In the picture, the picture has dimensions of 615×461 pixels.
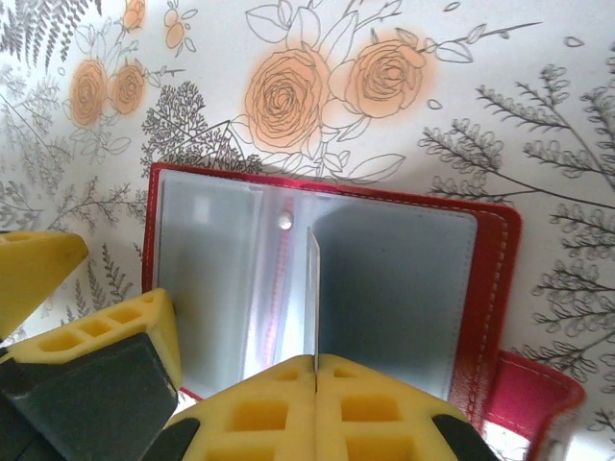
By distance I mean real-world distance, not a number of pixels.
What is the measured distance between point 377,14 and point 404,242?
78mm

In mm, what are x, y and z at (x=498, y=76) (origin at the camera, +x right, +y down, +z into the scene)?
(55, -45, 108)

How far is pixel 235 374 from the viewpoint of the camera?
157 mm

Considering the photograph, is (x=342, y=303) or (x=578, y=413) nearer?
(x=578, y=413)

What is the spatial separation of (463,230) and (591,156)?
37mm

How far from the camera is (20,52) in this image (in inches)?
10.58

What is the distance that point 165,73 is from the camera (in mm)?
185

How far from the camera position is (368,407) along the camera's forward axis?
0.072 metres

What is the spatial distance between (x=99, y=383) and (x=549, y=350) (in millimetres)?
131

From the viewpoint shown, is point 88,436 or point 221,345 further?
point 221,345

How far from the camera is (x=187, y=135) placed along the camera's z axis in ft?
0.579

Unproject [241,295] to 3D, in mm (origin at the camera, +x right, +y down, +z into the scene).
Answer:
(-28, 26, 153)

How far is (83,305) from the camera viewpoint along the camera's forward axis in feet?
0.740

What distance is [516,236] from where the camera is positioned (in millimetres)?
104

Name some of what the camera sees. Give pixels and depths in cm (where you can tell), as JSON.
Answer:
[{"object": "holder", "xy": [495, 288], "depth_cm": 10.6}, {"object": "thin pale sleeve", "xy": [312, 288]}, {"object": "small metal snap", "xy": [285, 221], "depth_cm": 14.1}]

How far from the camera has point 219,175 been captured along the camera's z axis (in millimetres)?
162

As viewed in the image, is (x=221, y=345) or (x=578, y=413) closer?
(x=578, y=413)

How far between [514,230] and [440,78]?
0.052 meters
